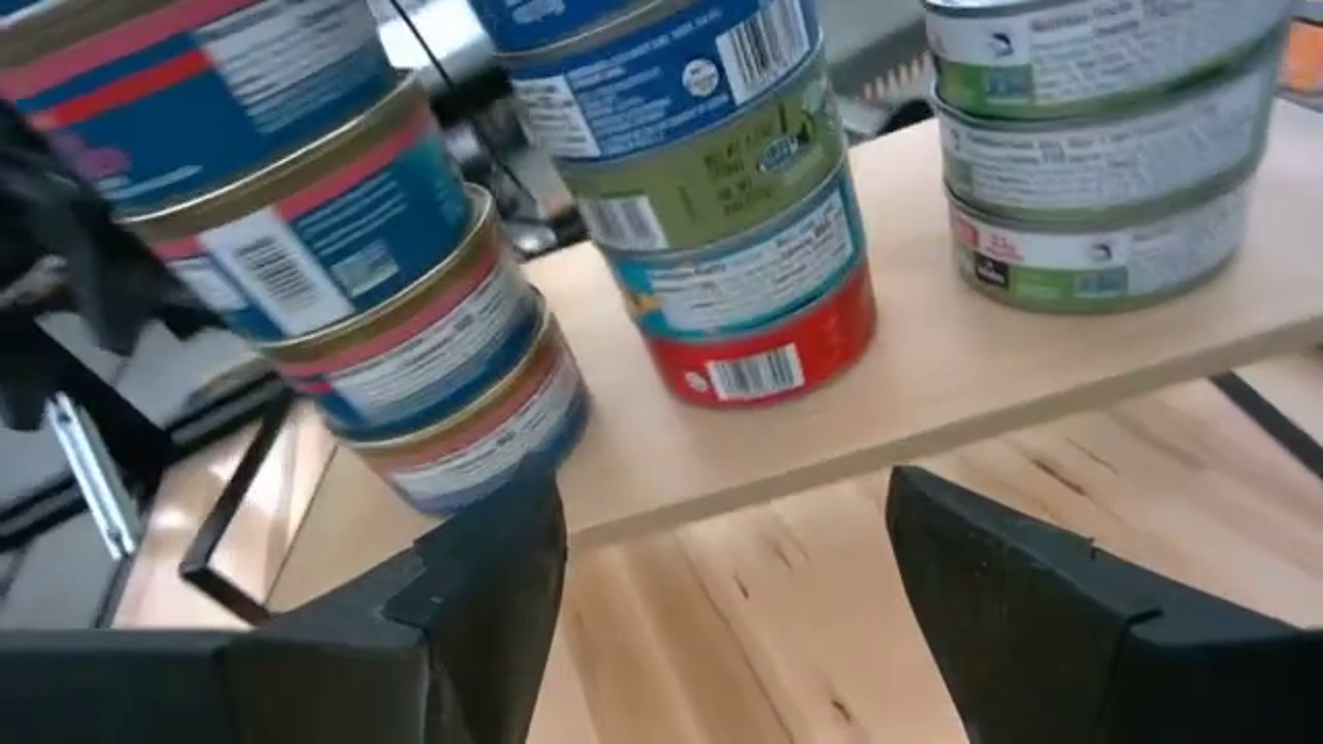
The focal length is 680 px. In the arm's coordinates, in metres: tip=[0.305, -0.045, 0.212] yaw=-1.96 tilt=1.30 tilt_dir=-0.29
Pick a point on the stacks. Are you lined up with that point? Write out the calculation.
Stacks: pixel (722, 228)
Spot straight below the gripper: below the picture
Gap right in the picture ~ 0.004 m
Gap up in the picture ~ 0.093 m
Picture right, in the arm's axes = (cos(yaw), sin(yaw)) = (cos(-1.96), sin(-1.96)) = (-0.379, -0.925)
Picture up, in the arm's axes = (-sin(yaw), cos(yaw)) = (0.925, -0.379)
Move = gap right * picture right + gap up * picture up = 0.004 * (-0.379, -0.925) + 0.093 * (0.925, -0.379) = (0.085, -0.039) m
New position = tip + move = (0.305, -0.045) + (0.085, -0.039) = (0.390, -0.084) m
Length of the move = sqrt(0.085**2 + (-0.039)**2) = 0.094 m
Lined up (within 0.02 m)? 0.094 >= 0.02, so no
